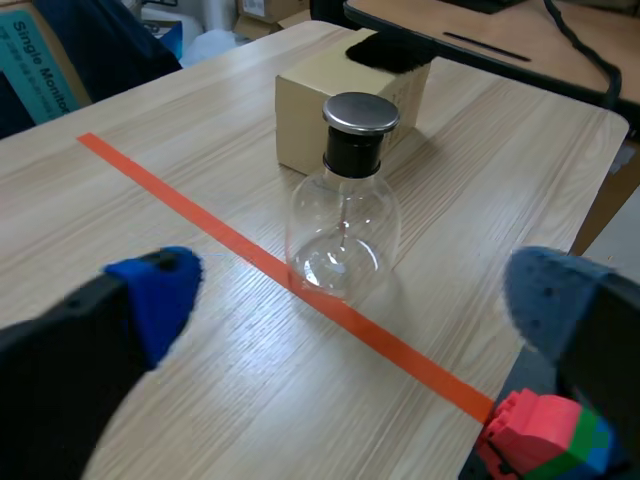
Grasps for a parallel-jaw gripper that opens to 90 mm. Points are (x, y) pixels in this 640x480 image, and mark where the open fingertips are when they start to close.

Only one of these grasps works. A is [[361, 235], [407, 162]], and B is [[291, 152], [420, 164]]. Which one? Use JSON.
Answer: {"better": "B", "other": "slips"}

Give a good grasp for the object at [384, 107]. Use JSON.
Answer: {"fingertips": [[293, 140], [414, 175]]}

